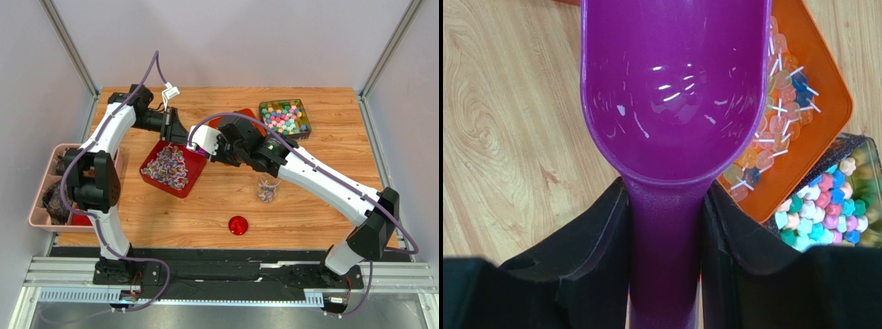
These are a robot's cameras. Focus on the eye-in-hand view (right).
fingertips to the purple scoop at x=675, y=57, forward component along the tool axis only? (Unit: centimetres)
The purple scoop at x=675, y=57: 1.3 centimetres.
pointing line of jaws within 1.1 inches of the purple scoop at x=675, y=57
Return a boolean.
false
